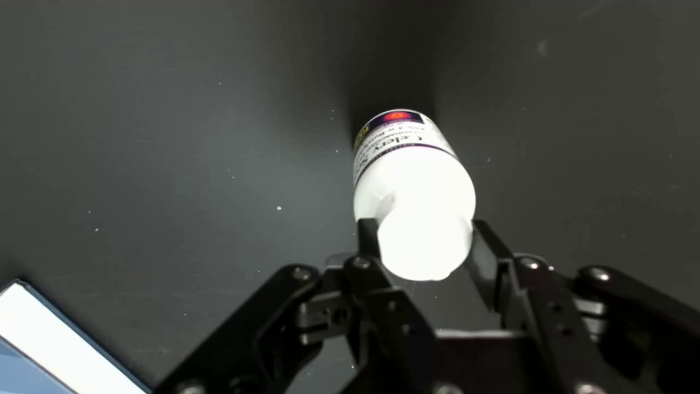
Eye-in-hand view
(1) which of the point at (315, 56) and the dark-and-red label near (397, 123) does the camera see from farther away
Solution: The point at (315, 56)
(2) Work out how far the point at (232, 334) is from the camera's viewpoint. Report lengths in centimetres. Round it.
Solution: 9 cm
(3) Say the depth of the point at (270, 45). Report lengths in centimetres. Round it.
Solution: 23 cm
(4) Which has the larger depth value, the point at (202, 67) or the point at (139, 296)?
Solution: The point at (139, 296)
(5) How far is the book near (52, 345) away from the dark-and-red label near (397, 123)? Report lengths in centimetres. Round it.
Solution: 27 cm
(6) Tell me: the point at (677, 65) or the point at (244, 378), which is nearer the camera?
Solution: The point at (244, 378)
